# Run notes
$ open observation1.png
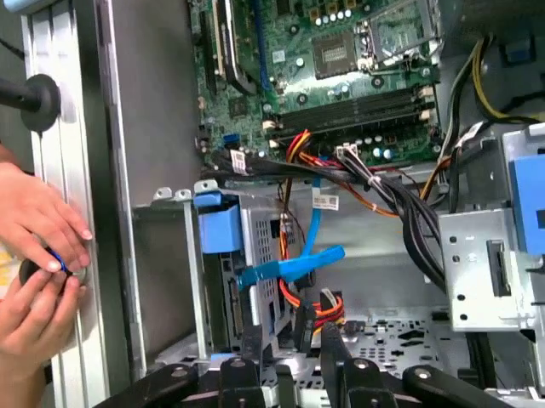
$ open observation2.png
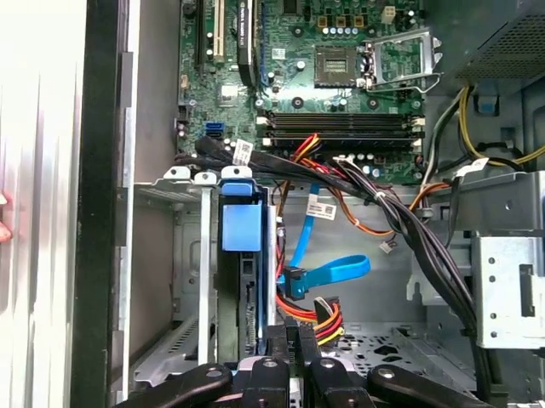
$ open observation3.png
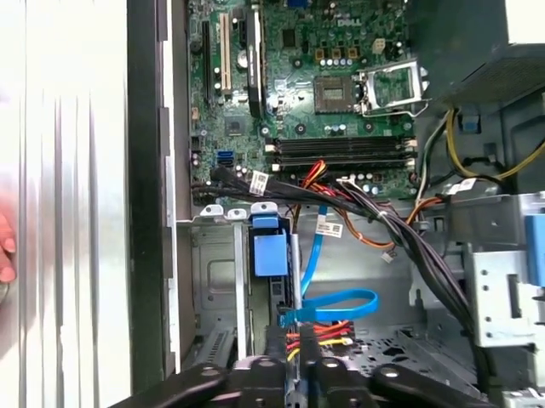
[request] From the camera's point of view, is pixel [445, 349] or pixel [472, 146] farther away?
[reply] pixel [472, 146]
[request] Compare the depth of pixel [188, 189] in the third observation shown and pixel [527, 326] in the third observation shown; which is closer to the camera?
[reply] pixel [527, 326] in the third observation shown
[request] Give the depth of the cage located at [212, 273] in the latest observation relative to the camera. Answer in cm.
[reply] 36.8 centimetres
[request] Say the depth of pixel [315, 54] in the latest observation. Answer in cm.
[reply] 36.8 centimetres
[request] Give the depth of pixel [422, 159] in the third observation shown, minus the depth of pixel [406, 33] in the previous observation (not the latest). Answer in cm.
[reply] 4.9 centimetres
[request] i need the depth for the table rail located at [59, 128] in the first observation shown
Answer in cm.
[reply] 47.8 centimetres
